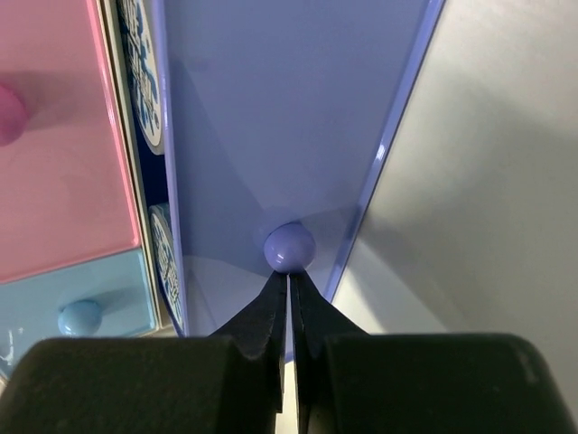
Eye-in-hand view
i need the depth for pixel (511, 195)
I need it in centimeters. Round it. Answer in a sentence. The estimated depth of pixel (511, 195) from the camera is 9 cm.
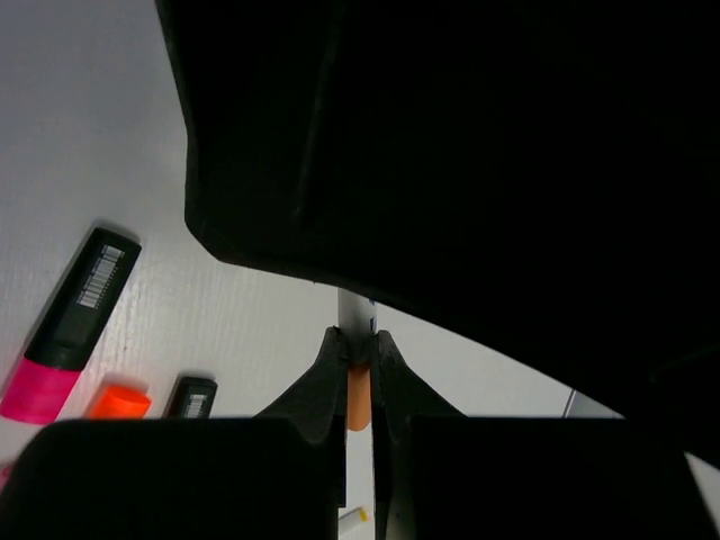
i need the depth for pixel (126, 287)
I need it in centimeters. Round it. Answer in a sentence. The estimated depth of pixel (126, 287) from the camera is 24 cm.
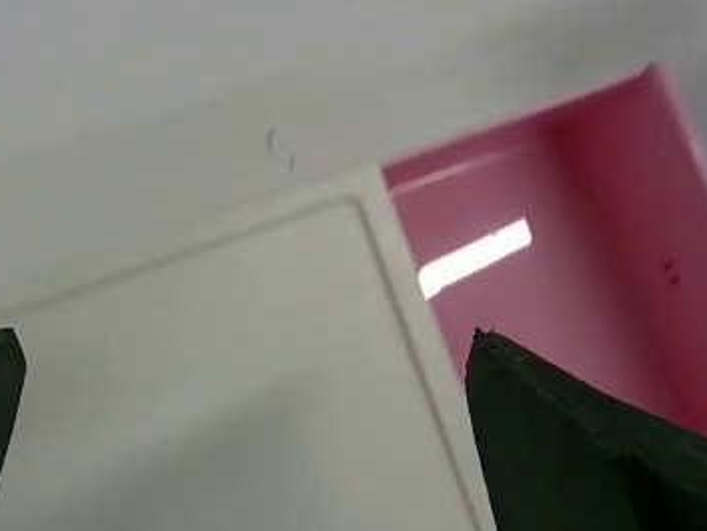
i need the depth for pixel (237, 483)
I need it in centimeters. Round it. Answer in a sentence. The estimated depth of pixel (237, 483) from the camera is 24 cm.
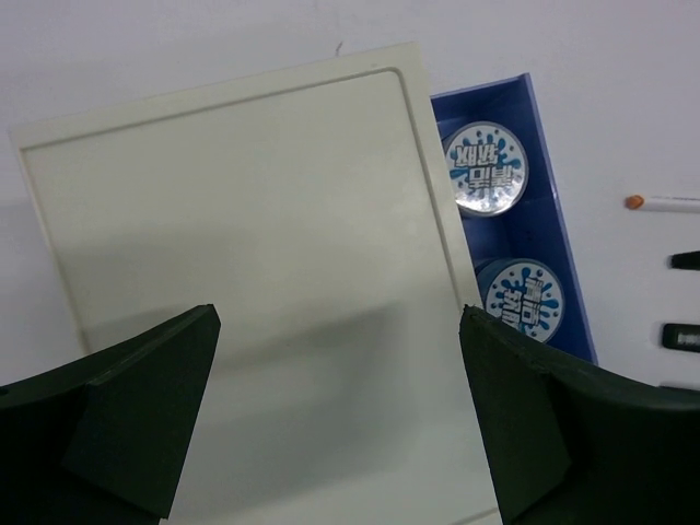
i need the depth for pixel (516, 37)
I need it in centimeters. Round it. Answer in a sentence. The estimated depth of pixel (516, 37) from the camera is 37 cm.
